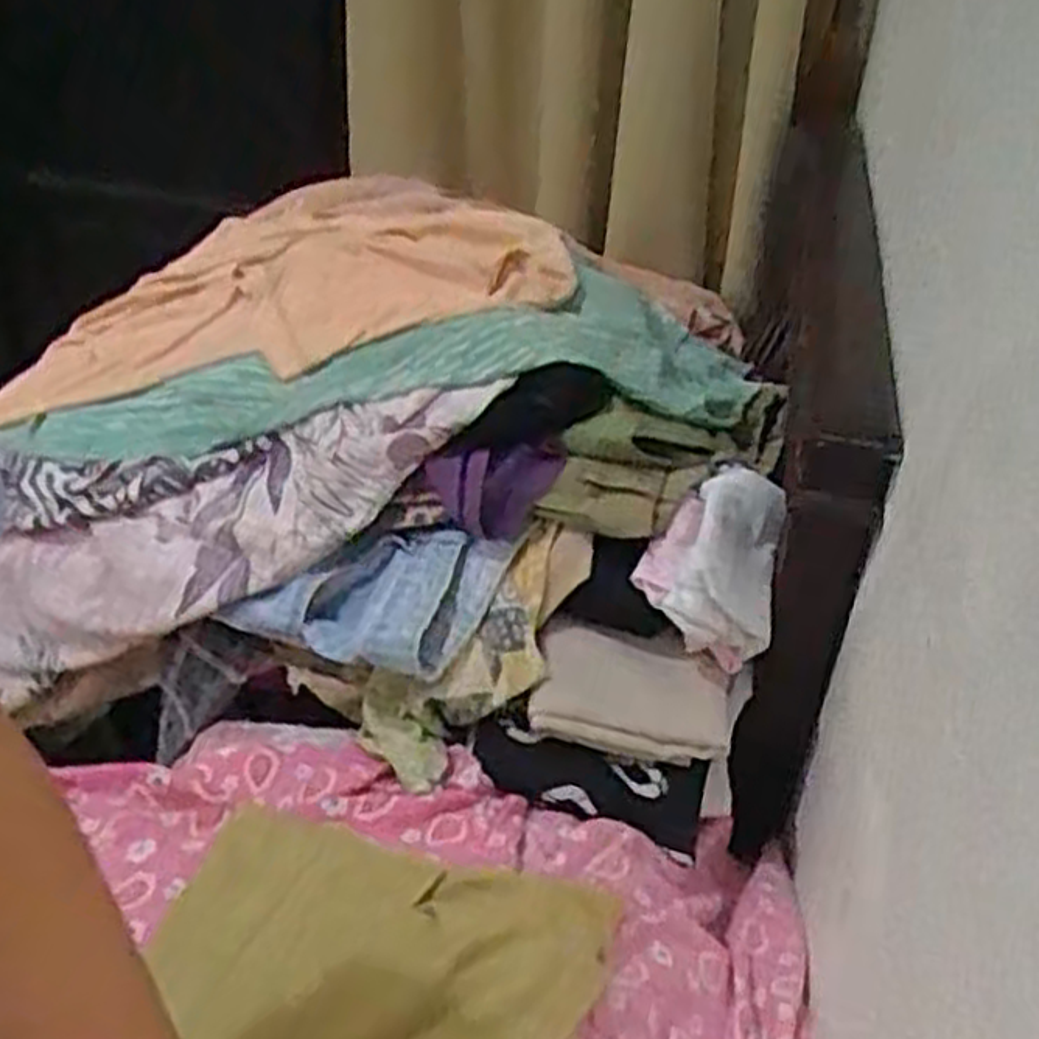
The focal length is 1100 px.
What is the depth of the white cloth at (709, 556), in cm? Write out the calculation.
Edges: (783, 491), (673, 625)
Real size ≈ 12.5 cm
Size in the image = √((783 - 673)² + (625 - 491)²) = 173 px
Distance = focal length × real size / size in the image = 1100 × 12.5 / 173 = 79.5 cm
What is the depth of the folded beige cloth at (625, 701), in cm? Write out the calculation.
Edges: (541, 651), (748, 696)
Real size ≈ 14.7 cm
Size in the image = √((748 - 541)² + (696 - 651)²) = 212 px
Distance = focal length × real size / size in the image = 1100 × 14.7 / 212 = 76.3 cm
